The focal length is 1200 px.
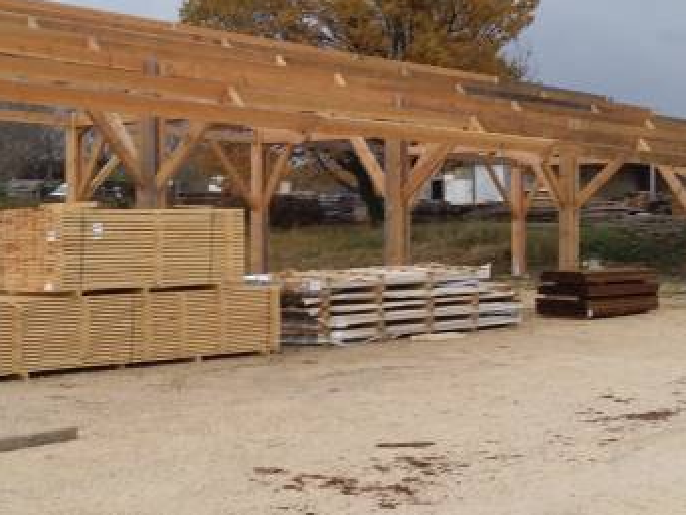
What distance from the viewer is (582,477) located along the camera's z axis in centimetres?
783

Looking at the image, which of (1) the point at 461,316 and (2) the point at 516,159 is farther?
(2) the point at 516,159

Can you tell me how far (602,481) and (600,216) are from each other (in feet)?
99.7

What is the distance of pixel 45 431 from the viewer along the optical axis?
9.09 metres

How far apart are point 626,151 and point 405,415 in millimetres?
12291

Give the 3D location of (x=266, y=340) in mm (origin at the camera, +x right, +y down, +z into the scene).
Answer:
(-931, 1012, 14638)

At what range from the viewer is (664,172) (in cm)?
2296

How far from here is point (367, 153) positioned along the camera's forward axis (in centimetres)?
1789

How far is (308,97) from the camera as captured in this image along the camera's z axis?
16076 millimetres

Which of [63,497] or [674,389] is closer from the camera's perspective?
[63,497]

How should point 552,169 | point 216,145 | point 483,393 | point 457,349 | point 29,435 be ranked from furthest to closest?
1. point 552,169
2. point 216,145
3. point 457,349
4. point 483,393
5. point 29,435

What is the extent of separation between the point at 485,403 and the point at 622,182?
44372mm

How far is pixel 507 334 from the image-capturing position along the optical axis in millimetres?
17252

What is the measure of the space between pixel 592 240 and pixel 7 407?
73.1 feet

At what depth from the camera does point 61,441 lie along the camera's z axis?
8.88 meters

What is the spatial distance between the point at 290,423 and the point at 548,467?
2427 millimetres

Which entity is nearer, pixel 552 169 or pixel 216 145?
pixel 216 145

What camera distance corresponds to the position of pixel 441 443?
8979 millimetres

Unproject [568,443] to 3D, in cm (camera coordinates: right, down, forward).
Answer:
(167, 138, 901)

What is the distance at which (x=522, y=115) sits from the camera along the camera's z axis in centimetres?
1989

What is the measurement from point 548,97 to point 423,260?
24.6 ft

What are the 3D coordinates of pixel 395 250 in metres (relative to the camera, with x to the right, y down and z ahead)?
(0.79, -0.11, 18.20)

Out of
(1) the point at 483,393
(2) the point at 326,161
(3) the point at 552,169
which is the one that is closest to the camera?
(1) the point at 483,393
